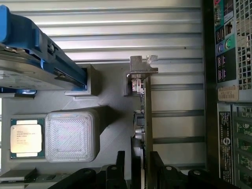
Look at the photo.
Which object lies further away from the lens, the spot at pixel (186, 75) or the translucent square block @ (71, 136)? the spot at pixel (186, 75)
Which object lies further away from the lens, the spot at pixel (82, 132) or the small square silver chip @ (25, 136)? the small square silver chip @ (25, 136)
Which object lies further away from the lens, the spot at pixel (93, 7) or the spot at pixel (47, 132)? the spot at pixel (93, 7)
Which object lies further away from the lens, the spot at pixel (117, 112) or the spot at pixel (62, 148)? the spot at pixel (117, 112)
Compute the depth of the grey fixture @ (110, 98) in camera coordinates. 225mm
How far into the scene is the spot at pixel (107, 136), counting from the camera? 222mm
